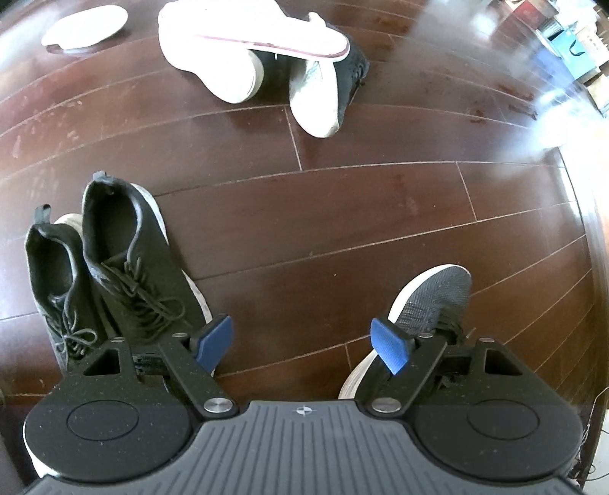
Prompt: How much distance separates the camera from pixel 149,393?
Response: Looks like 6.0 cm.

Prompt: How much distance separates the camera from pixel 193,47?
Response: Looks like 30.1 cm.

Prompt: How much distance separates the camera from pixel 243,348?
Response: Looks like 32.0 cm.

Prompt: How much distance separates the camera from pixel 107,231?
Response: Looks like 25.3 cm.

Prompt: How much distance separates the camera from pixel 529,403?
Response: Looks like 4.8 cm.

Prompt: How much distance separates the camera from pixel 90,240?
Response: Looks like 23.7 cm.

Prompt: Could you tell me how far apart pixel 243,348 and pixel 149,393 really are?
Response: approx 27.2 cm

